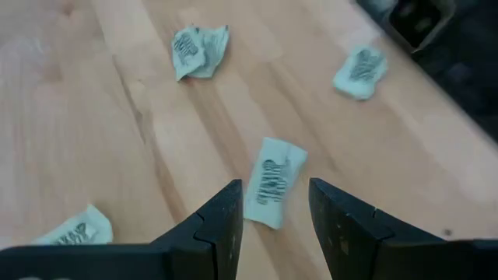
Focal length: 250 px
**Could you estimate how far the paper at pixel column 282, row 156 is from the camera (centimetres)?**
~18.8 centimetres

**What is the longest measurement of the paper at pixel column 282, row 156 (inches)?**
~2.4 inches

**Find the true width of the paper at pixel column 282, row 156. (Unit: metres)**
~0.029 metres

